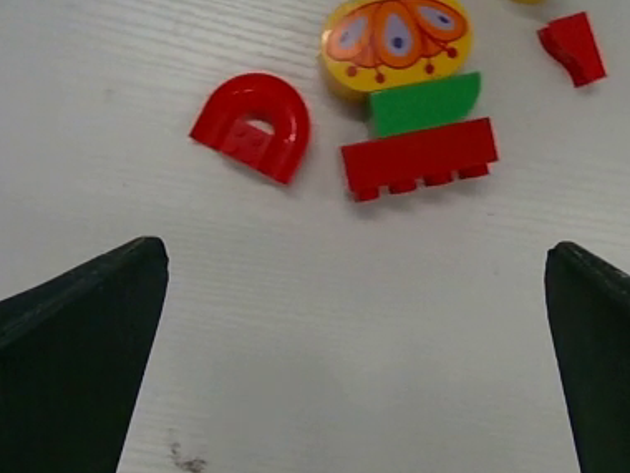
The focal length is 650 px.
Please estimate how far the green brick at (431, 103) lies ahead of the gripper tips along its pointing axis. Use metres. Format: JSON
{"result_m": 0.110}
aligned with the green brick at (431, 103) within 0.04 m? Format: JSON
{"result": false}
